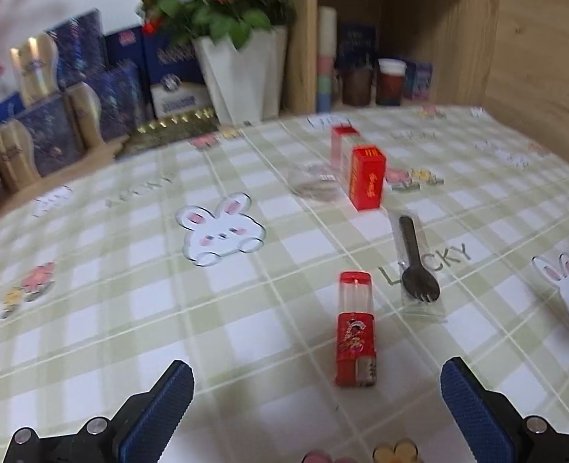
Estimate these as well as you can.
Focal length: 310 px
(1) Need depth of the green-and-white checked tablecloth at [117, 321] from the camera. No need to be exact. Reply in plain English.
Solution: Estimated at 20 cm.
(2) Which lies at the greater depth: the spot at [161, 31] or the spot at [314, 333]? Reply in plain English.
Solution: The spot at [161, 31] is the farther one.
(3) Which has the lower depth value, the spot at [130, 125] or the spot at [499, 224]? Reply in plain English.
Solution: the spot at [499, 224]
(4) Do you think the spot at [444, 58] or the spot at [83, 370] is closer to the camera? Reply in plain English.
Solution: The closer one is the spot at [83, 370].
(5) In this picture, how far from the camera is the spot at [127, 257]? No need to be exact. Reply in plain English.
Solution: I'd estimate 25 cm.
